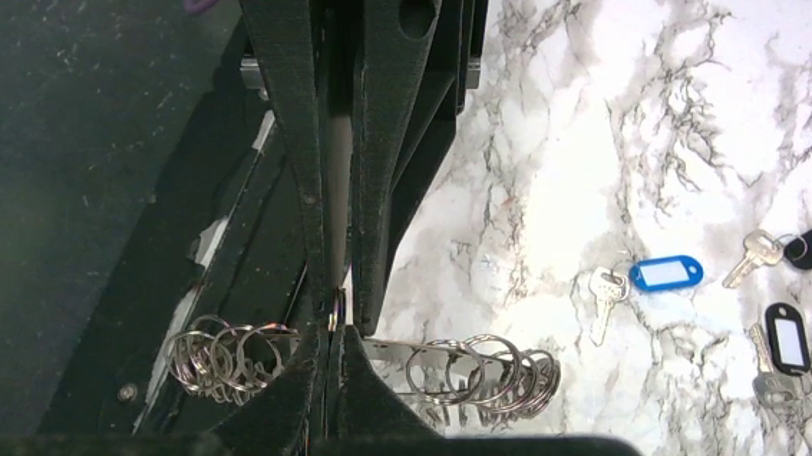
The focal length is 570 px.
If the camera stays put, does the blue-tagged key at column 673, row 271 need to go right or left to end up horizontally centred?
left
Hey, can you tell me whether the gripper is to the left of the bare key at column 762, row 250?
yep
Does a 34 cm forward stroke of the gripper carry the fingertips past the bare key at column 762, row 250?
yep
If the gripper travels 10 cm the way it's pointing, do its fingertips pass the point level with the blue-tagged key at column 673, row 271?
nope
